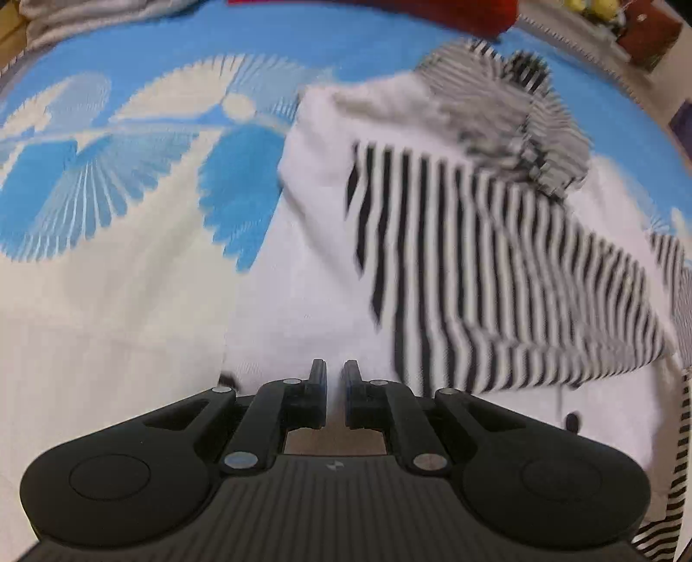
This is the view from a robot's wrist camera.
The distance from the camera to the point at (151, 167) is 23.3 centimetres.
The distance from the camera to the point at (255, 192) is 23.2 centimetres.
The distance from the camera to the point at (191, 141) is 24.8 centimetres.
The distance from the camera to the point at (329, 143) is 25.3 centimetres.
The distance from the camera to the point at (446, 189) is 25.1 centimetres.
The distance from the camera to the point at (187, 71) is 29.6 centimetres.
